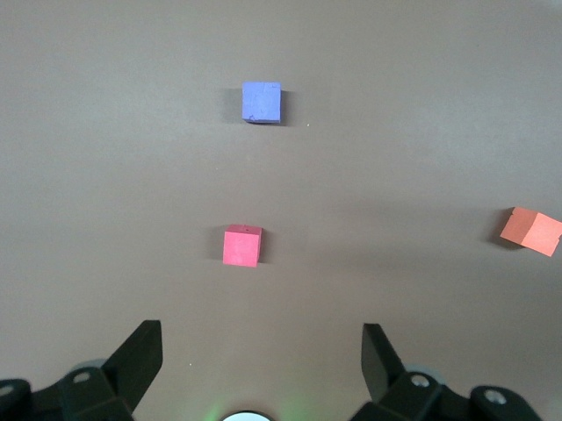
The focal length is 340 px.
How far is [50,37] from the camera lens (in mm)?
587

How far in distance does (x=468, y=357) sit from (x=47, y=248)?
86.8 cm

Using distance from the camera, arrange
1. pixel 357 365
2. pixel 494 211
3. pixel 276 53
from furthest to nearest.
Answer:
pixel 357 365, pixel 494 211, pixel 276 53

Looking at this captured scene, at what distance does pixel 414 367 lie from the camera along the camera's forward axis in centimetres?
69.3

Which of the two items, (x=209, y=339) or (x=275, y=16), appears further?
(x=209, y=339)

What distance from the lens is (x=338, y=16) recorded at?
0.578 meters

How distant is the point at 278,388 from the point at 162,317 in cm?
28.1

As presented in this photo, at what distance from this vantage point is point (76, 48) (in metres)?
0.590

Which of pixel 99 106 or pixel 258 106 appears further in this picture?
pixel 99 106

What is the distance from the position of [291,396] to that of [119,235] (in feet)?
1.570

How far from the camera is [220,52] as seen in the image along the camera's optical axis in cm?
59.0

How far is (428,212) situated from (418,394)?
591 millimetres

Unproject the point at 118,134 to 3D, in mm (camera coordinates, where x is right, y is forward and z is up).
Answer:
(-302, 616, 145)

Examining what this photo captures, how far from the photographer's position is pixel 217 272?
2.174ft

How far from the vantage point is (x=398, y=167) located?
24.56 inches

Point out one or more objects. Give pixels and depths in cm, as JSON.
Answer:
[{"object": "orange block", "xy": [531, 231], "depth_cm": 58.0}]

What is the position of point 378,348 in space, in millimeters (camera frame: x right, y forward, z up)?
(35, 127, -50)

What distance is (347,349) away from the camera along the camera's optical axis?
690 millimetres
